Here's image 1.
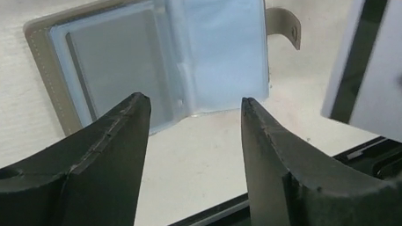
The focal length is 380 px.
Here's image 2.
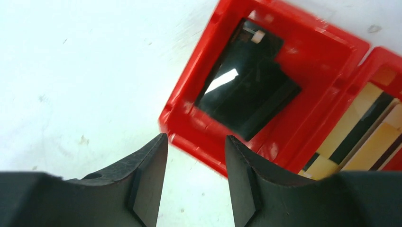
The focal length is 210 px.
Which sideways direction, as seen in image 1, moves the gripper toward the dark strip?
right
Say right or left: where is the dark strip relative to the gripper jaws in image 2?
right
